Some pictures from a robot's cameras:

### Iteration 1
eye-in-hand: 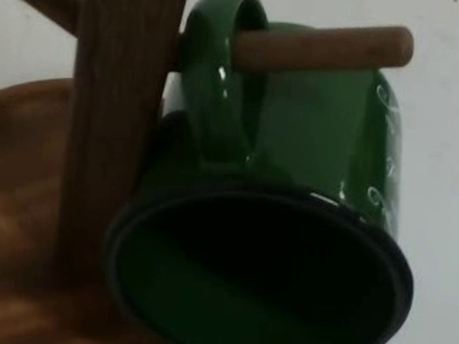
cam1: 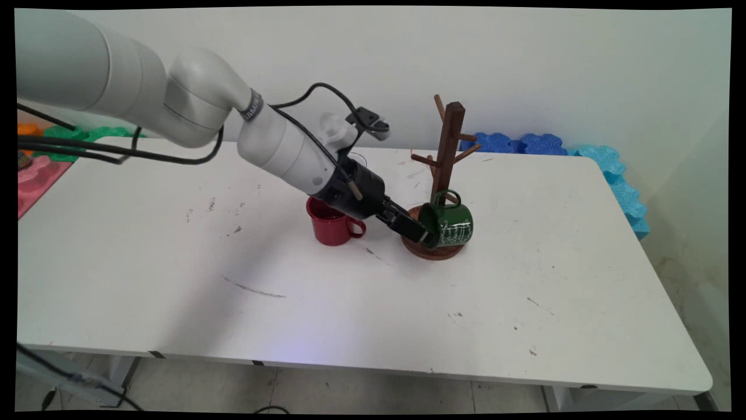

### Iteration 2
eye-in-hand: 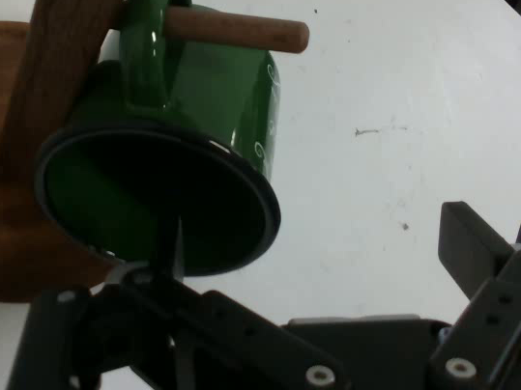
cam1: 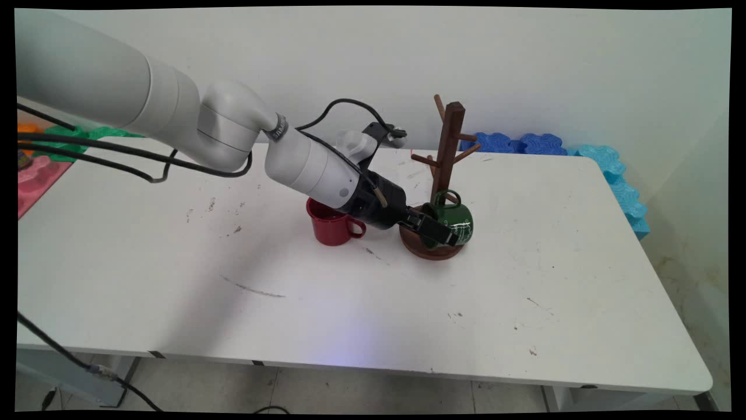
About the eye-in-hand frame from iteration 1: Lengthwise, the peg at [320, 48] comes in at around 4.6 cm.
